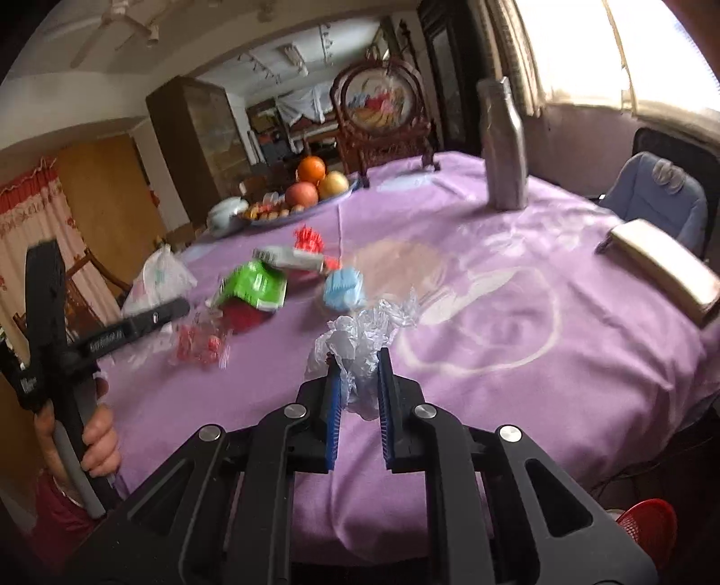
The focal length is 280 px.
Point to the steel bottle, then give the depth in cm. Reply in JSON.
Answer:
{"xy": [504, 149], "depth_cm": 33.0}

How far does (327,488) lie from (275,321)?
0.203 meters

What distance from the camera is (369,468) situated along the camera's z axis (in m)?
0.130

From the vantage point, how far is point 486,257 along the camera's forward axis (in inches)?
11.24

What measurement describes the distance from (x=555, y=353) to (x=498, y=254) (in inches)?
6.00

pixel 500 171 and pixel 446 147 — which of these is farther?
pixel 446 147

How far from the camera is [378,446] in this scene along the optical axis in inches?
5.53

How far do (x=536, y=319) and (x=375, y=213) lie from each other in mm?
369

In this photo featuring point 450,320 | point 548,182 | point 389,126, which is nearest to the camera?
point 450,320

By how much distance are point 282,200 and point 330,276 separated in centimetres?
58.9

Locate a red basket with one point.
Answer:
[648,524]

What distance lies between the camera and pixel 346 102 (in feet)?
2.015

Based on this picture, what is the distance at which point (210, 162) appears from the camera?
208.8cm

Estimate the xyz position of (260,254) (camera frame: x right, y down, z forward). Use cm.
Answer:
(-12.7, -4.3, 33.1)

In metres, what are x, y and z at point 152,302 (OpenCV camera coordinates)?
(-0.170, 0.012, 0.178)

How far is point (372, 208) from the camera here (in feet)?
1.762

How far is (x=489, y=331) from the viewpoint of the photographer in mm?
201

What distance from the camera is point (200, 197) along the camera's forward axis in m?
2.158

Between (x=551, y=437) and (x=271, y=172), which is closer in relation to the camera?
(x=551, y=437)
